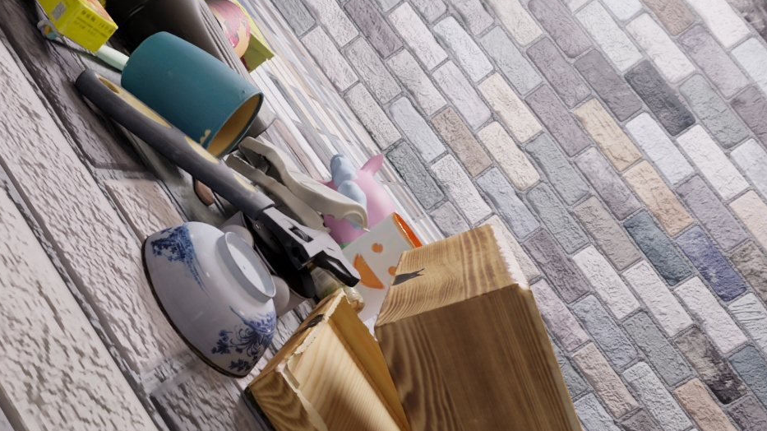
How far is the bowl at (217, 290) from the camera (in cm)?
50.0
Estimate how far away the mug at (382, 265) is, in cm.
83.7
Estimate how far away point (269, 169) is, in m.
0.870
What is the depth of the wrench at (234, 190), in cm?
59.0
